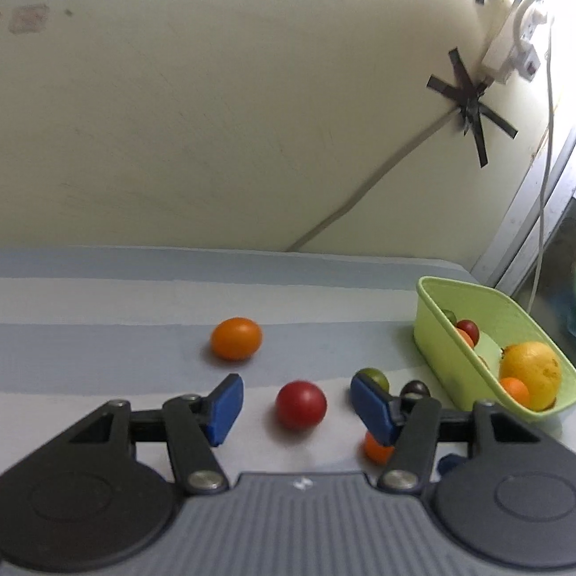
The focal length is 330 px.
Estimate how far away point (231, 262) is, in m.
0.31
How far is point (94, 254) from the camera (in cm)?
25.3
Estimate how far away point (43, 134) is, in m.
0.18
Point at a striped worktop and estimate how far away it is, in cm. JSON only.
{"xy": [73, 336], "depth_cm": 17.7}
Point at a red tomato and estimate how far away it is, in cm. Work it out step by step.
Location: (300, 404)
Endpoints: (274, 406), (327, 406)
Apparent span = 327 − 274 = 53 px
Real span ≈ 2.8 cm
Distance from the camera = focal length × real span / apparent span = 330 × 2.8 / 53 = 17.4 cm
